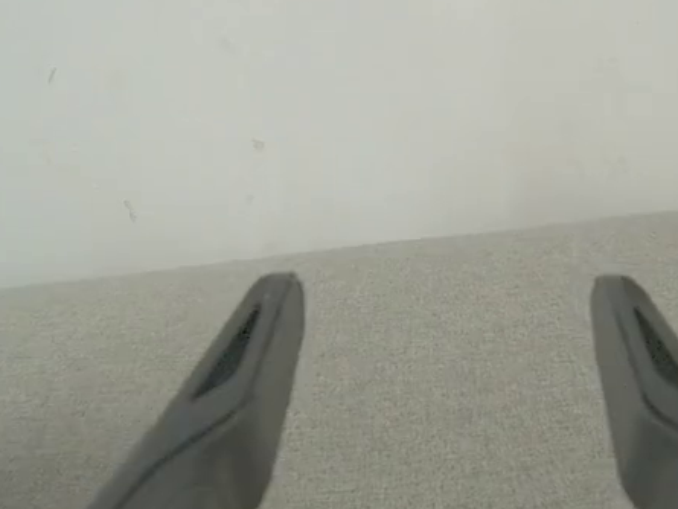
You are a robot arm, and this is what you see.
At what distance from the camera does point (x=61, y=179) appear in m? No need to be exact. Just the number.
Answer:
0.69
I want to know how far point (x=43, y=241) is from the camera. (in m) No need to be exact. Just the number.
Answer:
0.72
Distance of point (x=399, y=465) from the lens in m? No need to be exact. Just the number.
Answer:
0.32
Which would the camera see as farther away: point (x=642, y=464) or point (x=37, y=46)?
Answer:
point (x=37, y=46)
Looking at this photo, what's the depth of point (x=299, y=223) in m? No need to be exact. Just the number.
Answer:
0.69
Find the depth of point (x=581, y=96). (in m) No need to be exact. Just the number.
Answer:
0.62
